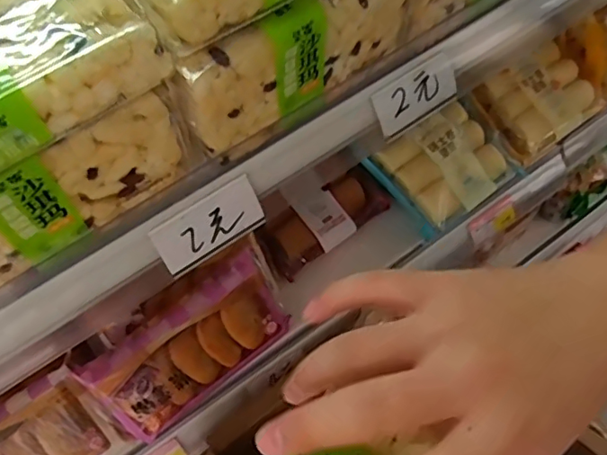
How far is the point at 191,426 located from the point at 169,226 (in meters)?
0.308

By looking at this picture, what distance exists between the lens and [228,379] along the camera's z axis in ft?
1.873

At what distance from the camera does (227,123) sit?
0.310 metres

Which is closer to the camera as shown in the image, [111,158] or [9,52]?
[9,52]

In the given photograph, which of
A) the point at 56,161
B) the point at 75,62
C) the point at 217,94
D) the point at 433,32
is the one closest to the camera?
the point at 75,62

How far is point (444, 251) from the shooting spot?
0.651m

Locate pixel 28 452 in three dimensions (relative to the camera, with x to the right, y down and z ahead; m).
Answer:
(-0.240, 0.197, 0.482)

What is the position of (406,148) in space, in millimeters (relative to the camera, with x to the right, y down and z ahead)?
(117, -89, 633)

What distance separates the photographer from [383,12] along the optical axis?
13.06 inches

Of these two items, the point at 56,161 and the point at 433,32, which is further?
the point at 433,32

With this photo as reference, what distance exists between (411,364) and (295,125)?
175 mm

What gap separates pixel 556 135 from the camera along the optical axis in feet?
2.265

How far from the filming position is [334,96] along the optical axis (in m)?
0.356

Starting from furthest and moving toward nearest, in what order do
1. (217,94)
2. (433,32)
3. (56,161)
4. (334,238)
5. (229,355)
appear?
1. (334,238)
2. (229,355)
3. (433,32)
4. (217,94)
5. (56,161)

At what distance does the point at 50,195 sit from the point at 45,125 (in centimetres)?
4.5

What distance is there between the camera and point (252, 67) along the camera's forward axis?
0.288 m

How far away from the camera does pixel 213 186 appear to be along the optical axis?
1.103 ft

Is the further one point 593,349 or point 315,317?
point 315,317

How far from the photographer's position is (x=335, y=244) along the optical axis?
0.628 meters

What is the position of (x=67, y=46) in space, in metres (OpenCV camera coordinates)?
(-0.100, -0.077, 0.235)

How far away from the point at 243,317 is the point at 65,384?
172mm

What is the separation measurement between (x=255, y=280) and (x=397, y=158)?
21.6 centimetres

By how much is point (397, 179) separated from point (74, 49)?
1.488 ft
